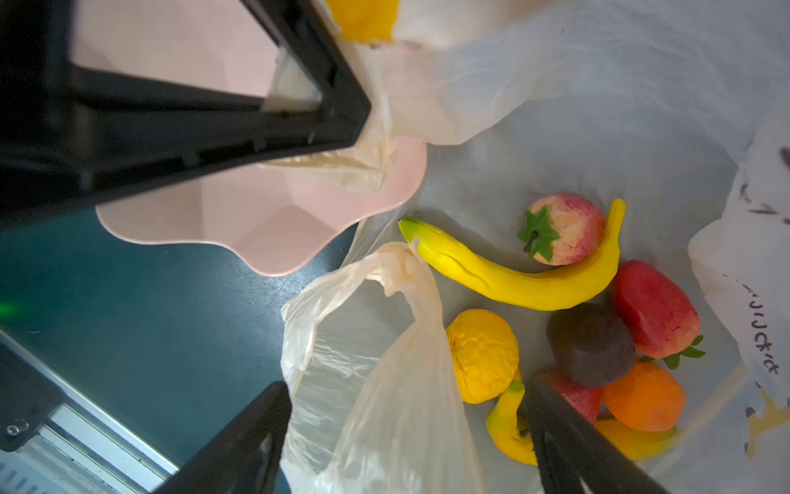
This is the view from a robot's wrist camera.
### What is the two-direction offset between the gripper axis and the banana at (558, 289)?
Right: 0.127 m, down: 0.045 m.

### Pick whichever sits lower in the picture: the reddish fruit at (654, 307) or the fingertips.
The fingertips.

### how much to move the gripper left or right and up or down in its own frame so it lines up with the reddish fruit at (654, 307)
Right: 0.201 m, down: 0.054 m.

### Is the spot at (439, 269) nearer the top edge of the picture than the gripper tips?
Yes.

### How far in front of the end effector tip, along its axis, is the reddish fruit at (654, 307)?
0.118 m.

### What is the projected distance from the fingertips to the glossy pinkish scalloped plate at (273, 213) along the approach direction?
0.133 m.

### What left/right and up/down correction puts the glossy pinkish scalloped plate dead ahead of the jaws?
Left: 0.100 m, up: 0.014 m.

